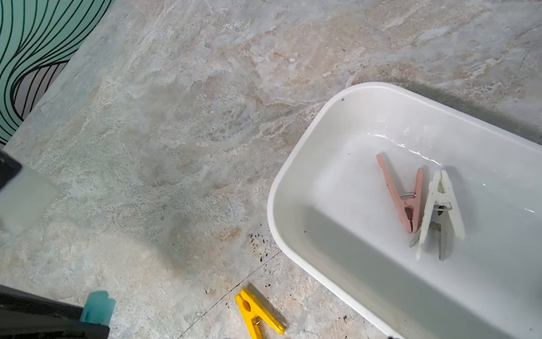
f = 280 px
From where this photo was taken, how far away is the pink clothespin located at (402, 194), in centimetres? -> 26.1 centimetres
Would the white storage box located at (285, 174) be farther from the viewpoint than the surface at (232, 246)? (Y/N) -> N
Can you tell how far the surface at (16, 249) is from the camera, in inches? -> 15.9 inches
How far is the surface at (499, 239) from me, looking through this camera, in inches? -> 8.6 inches
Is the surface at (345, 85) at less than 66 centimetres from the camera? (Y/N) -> Y
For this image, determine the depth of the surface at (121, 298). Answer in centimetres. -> 32.3 centimetres
